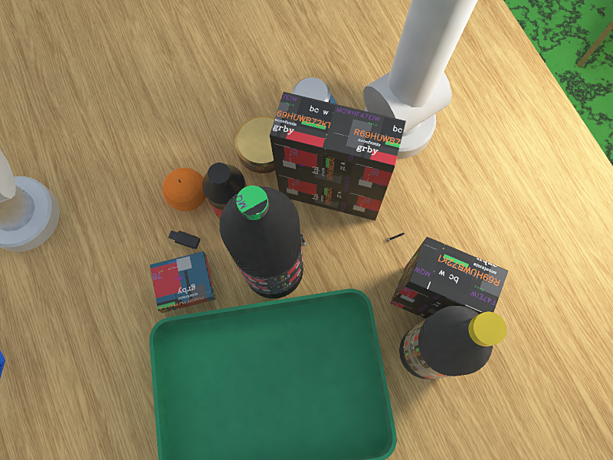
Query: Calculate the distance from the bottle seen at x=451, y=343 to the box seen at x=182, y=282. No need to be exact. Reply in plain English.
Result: It's about 402 millimetres.
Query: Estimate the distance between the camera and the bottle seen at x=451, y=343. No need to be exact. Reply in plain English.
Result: Looks like 575 millimetres.
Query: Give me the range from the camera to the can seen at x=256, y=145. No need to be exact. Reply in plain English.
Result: Its depth is about 852 millimetres.
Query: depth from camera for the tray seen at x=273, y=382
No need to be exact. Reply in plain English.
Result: Roughly 784 millimetres from the viewpoint.
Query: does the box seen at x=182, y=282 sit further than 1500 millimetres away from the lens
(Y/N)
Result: N
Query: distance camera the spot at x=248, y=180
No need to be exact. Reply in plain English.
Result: It's about 873 millimetres away.
